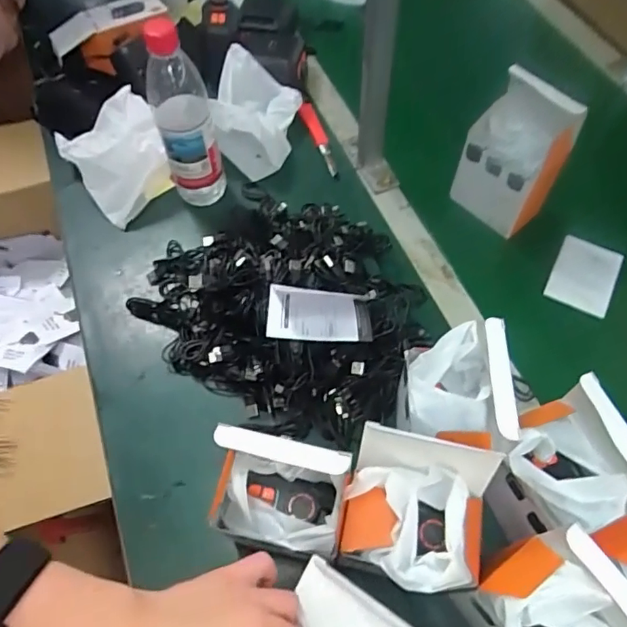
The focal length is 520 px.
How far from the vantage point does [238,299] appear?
1.786 feet

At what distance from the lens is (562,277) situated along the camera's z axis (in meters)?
0.628

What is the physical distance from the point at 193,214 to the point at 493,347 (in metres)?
0.461

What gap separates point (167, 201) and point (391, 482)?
508 millimetres

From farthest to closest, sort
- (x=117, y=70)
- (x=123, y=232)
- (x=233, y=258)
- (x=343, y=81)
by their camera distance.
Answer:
(x=343, y=81)
(x=117, y=70)
(x=123, y=232)
(x=233, y=258)

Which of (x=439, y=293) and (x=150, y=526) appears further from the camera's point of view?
(x=439, y=293)

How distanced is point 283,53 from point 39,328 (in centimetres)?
55.1

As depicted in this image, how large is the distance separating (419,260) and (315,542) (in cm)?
36.4

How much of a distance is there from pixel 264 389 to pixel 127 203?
0.322 m

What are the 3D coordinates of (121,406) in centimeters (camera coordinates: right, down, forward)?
(-20.6, 10.0, 55.6)

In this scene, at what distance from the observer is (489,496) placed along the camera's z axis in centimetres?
47.9

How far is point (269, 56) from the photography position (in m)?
0.765

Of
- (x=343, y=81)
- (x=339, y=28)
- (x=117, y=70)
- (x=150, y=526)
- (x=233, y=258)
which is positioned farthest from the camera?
(x=343, y=81)

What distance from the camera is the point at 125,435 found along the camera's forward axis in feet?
1.763

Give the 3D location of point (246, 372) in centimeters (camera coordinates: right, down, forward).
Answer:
(-6.9, 6.1, 53.7)

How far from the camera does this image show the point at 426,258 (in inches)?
24.96

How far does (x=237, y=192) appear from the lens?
69.9 cm

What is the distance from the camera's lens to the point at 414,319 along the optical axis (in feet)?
1.964

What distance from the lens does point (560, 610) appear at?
0.333 metres

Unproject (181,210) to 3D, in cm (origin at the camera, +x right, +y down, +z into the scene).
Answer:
(-17.9, -14.0, 70.6)

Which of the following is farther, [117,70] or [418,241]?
[117,70]

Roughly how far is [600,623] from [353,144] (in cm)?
61.6
